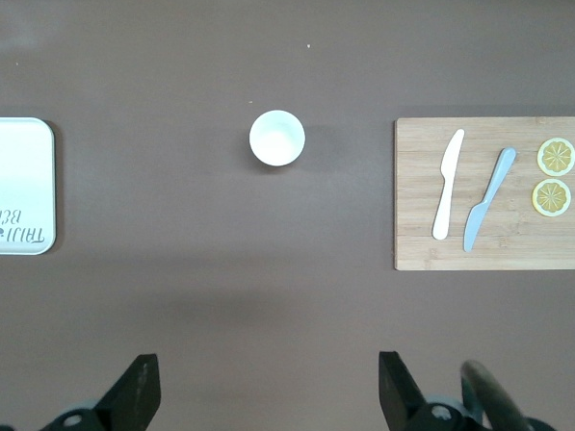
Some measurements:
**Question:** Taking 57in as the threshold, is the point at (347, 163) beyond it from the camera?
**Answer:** No.

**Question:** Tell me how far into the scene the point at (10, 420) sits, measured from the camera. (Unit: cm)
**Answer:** Its depth is about 61.9cm.

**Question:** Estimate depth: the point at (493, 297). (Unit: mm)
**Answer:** 586mm from the camera.

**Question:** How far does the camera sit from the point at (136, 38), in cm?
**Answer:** It's about 60.1cm away.

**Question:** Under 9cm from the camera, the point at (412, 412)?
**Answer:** No.

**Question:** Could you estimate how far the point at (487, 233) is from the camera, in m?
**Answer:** 0.572m, roughly.

